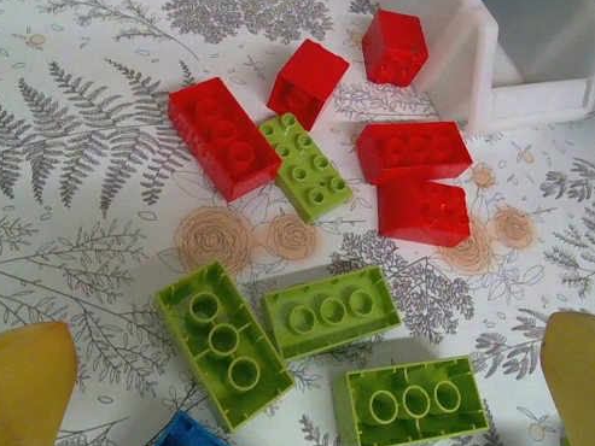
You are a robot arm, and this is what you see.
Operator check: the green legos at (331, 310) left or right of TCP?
right
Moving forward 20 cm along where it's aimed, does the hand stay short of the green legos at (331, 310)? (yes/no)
No
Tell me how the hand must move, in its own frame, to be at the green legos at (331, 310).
Right: 1.4 cm, then down: 9.0 cm, then forward: 10.7 cm
